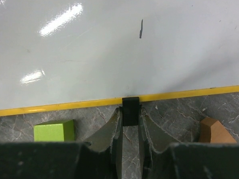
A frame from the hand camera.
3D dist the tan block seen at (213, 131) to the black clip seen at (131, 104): 3in
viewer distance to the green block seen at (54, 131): 6in
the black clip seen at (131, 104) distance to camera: 6in
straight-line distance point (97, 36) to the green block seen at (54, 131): 4in
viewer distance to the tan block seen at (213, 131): 5in
